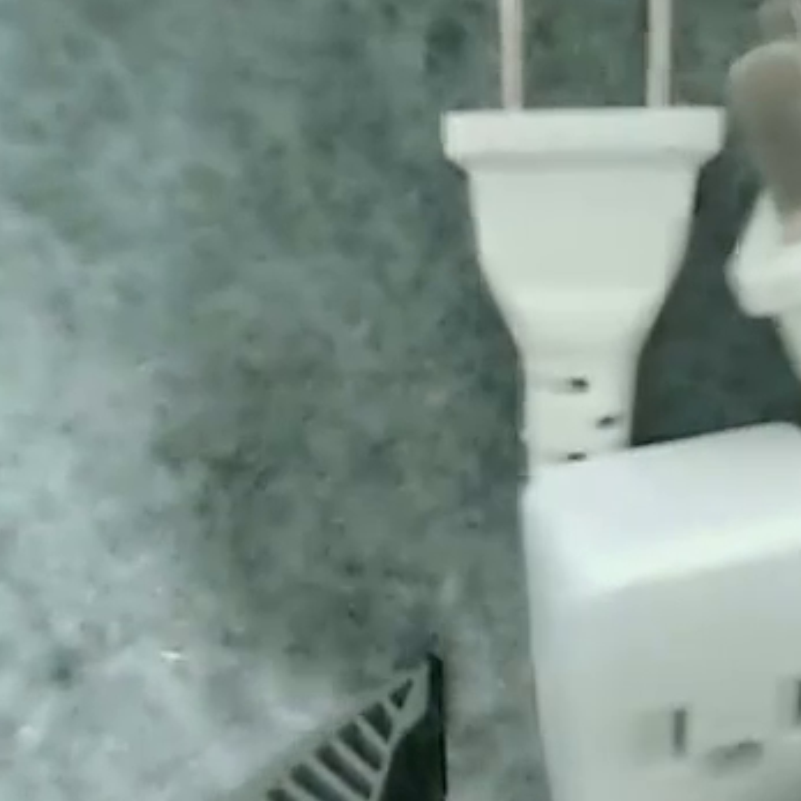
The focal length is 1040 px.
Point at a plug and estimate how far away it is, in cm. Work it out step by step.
Position in the image: (582, 190)
Opposite edges: (473, 227), (700, 166)
Size in pixels = √((700 - 473)² + (227 - 166)²) = 235 px
Physical size ≈ 2.1 cm
Depth = focal length × physical size / size in pixels = 1040 × 2.1 / 235 = 9.3 cm
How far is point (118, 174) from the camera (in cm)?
10.1
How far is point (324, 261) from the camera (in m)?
0.104
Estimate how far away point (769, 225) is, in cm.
8.8
